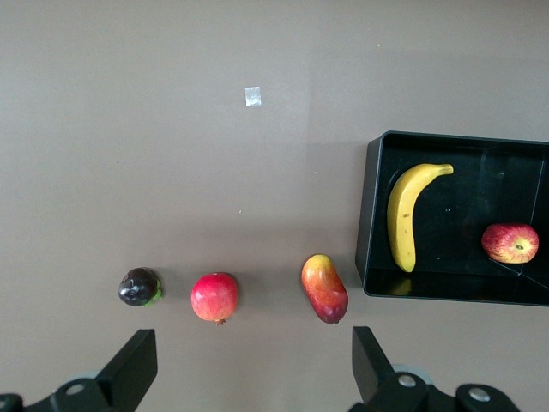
In this photo, does the point at (292, 269) lie less than 130cm from the point the shot was taken from? Yes or no?
yes

Check whether the point at (99, 370) lies at a greater depth than the point at (262, 97). Yes or no?
yes

The box at (371, 215) vs the point at (38, 390): is the first one nearer the camera? Yes or no?
yes

What is the depth value of the point at (535, 72) (centimetres)?
Somewhere near 53.1cm.

How far is the box at (371, 215) located from the point at (535, 72) (centimetres)?
Best guess: 36.5cm.

What's the camera's distance to the point at (250, 165) (centimetres)?
Around 55.4cm.

Quick one: depth of the point at (6, 239) (centimetres)?
Roughly 57.5cm.

